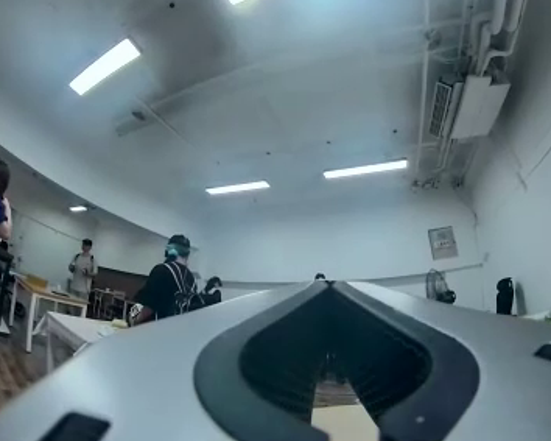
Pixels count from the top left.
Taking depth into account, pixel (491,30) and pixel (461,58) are 0.6 m apart.
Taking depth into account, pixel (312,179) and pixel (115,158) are 3.6 m apart.
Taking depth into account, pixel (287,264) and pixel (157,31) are 4.4 m apart.
